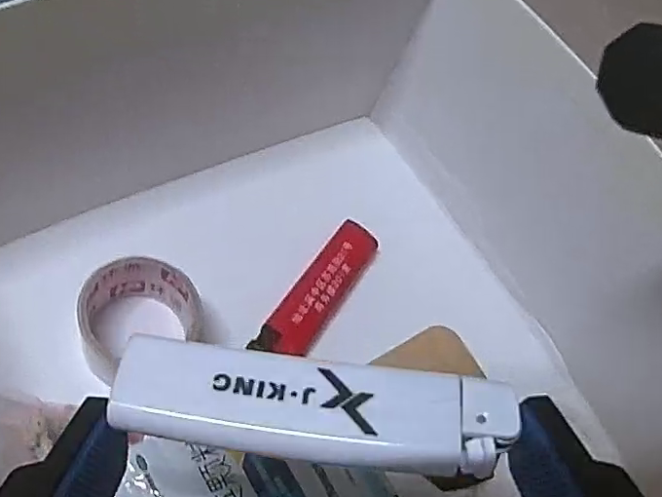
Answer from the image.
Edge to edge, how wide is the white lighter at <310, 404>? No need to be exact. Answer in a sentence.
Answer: It's about 0.02 meters across.
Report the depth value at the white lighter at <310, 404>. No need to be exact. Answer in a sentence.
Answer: Its depth is about 0.10 meters.
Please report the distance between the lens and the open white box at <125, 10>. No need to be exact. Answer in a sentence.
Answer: It's 0.17 meters away.
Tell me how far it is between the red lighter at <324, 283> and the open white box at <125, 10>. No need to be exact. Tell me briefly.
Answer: Around 0.13 meters.
